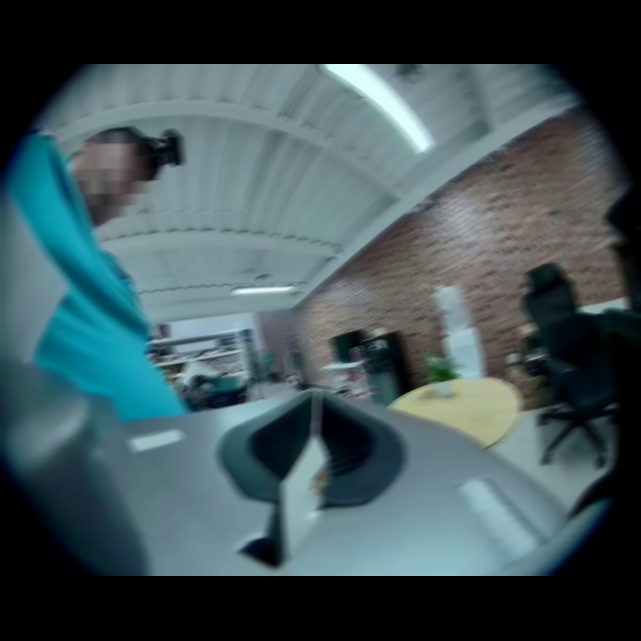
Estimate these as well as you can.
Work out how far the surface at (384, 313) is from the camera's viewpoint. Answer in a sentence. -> The range from the camera to the surface at (384, 313) is 266 cm.
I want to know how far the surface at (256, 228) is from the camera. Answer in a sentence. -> Measured from the camera, the surface at (256, 228) is 218 cm away.
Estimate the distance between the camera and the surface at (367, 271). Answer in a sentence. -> The camera sees the surface at (367, 271) at a depth of 294 cm.
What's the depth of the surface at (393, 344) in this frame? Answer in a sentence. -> The z-distance from the camera to the surface at (393, 344) is 228 cm.
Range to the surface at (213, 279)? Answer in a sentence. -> The range from the camera to the surface at (213, 279) is 305 cm.
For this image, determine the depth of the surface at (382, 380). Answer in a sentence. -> From the lens, the surface at (382, 380) is about 220 cm away.
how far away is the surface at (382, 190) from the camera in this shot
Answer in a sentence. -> The distance from the camera to the surface at (382, 190) is 191 cm.
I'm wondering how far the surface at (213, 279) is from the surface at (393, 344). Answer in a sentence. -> The surface at (393, 344) and the surface at (213, 279) sit about 399 cm from each other.
